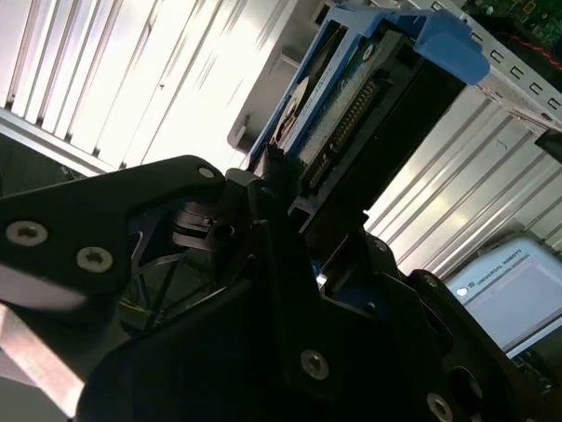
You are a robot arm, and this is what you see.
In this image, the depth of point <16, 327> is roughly 0.063 metres.
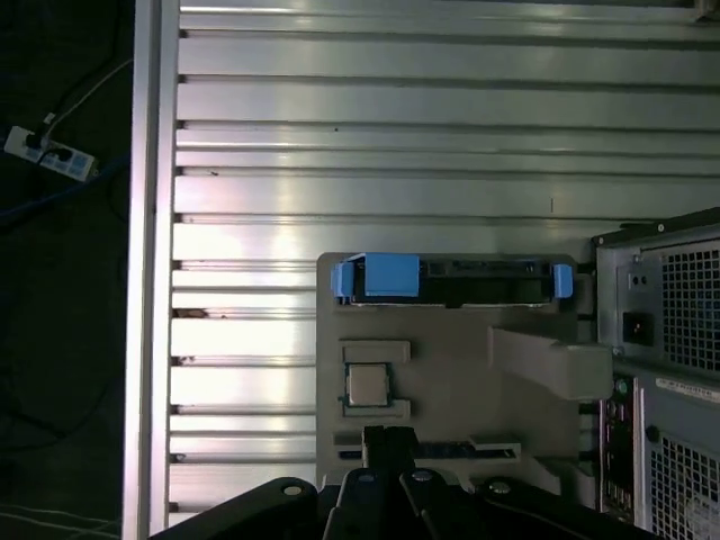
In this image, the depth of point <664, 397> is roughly 0.291 metres.
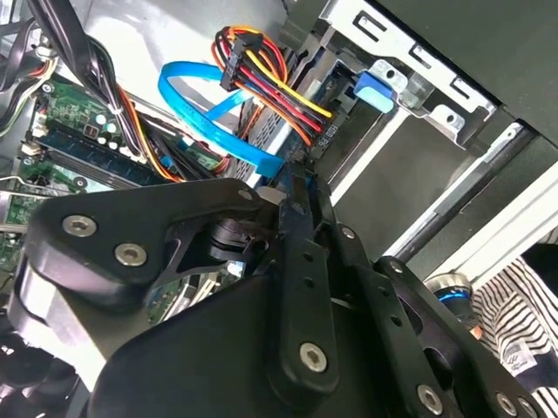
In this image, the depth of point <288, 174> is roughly 0.141 metres.
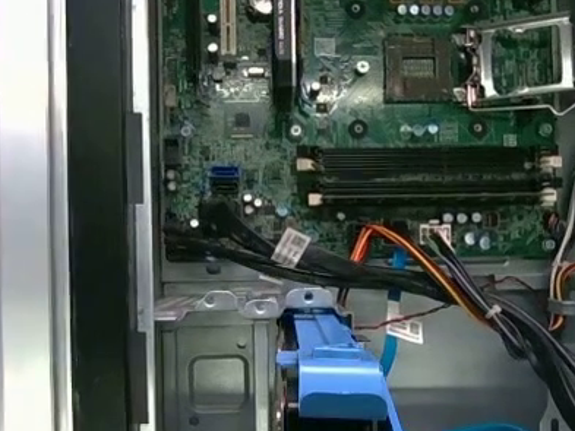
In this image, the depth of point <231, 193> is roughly 0.349 metres.
